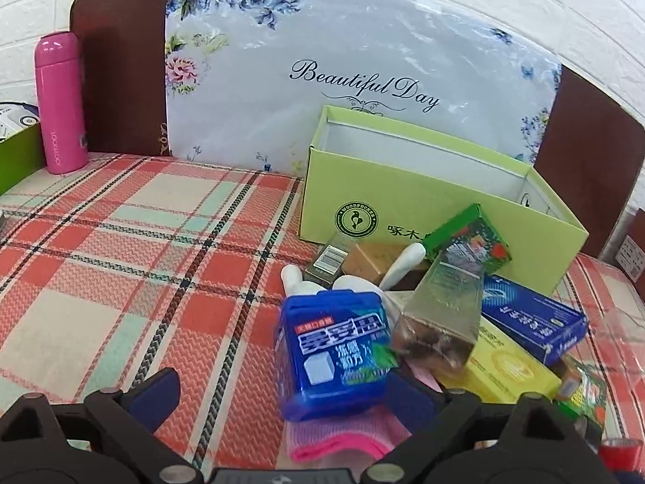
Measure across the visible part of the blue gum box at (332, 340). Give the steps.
Real size ≈ 6.3 cm
Opposite edges: (326, 289), (341, 416)
Size in the image = √((341 − 326)² + (416 − 289)²) = 128 px
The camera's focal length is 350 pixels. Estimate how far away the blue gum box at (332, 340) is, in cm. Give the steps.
Distance from the camera = focal length × real size ÷ size in the image = 350 × 6.3 ÷ 128 = 17.2 cm
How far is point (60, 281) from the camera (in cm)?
24.3
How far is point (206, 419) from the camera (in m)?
0.187
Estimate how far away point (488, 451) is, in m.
0.060
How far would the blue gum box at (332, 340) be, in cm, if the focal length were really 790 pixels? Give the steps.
Distance from the camera = focal length × real size ÷ size in the image = 790 × 6.3 ÷ 128 = 38.9 cm
